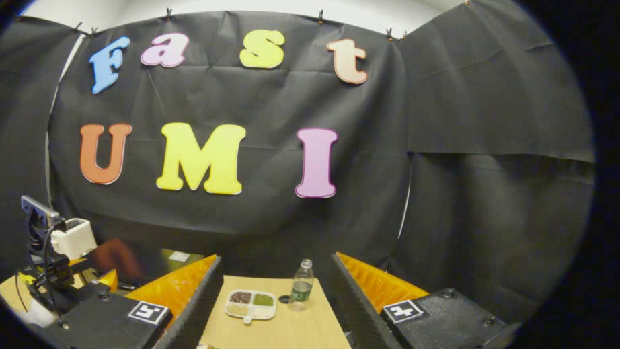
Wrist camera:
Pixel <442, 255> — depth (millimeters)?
678

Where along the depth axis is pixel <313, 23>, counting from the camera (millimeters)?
847

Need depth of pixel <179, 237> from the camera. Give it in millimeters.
729

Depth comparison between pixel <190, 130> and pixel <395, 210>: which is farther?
pixel <395, 210>

